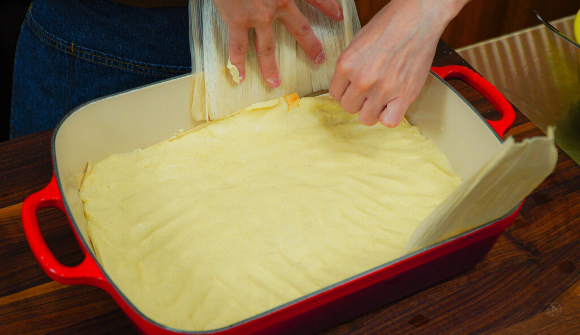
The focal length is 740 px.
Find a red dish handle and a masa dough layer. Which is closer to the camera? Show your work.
Red dish handle: pixel (42, 247), depth ≈ 59.7 cm
Masa dough layer: pixel (258, 211), depth ≈ 71.9 cm
Comparison: 59.7 < 71.9
Closer: red dish handle
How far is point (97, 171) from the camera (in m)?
0.733
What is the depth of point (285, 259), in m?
0.677
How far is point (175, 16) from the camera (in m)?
0.795
